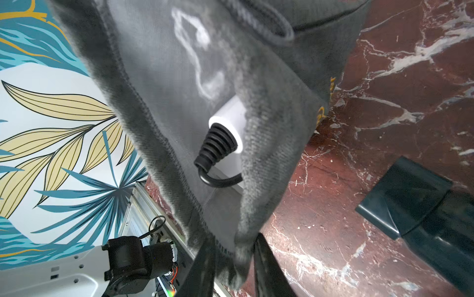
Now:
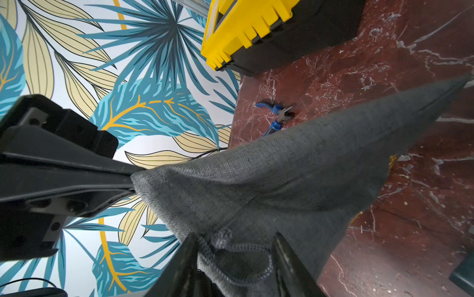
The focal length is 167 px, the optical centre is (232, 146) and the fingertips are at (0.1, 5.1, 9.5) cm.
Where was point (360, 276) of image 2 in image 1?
[289, 219]
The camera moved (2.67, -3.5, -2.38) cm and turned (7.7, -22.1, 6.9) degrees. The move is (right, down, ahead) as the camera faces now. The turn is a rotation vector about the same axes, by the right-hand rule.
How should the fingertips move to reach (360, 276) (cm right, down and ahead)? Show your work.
Match in image 1: (289, 219)
Lens distortion: small
Without the rotation = (289, 219) rotated by (-7.7, 22.1, -6.9) degrees = (401, 259)
Shift in x = 401 - 360 = 41 px
Pixels from centre = 401 - 232 = 169 px
Depth = (focal length * move right - pixels from centre * move ahead) / shift = (167 * 2.67 - 169 * (-2.38)) / 41 = (445.89 - (-402.22)) / 41 = 848.11 / 41 = 20.7 cm
Right of the camera ~ 16.0 cm
Down from the camera ~ 15.1 cm
Offset = (right, down, depth) - fingertips = (16.0, 15.1, 20.7) - (0.1, 5.1, 9.5) = (15.9, 10.0, 11.2) cm
Is that point where the fingertips would close? no
